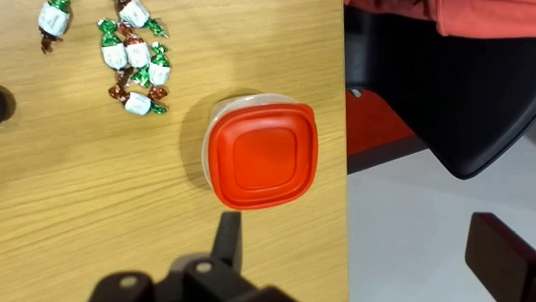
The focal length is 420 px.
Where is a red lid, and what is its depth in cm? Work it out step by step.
Position in the image: (262, 140)
Edge pixels: (209, 162), (317, 149)
Size in the image = sqrt((317 - 209)^2 + (162 - 149)^2) = 109 px
Actual size: about 11.4 cm
Distance = focal length * actual size / size in the image = 420 * 11.4 / 109 = 43.9 cm
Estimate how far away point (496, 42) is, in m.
0.603
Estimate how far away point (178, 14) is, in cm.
40.6
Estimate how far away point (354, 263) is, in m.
1.238
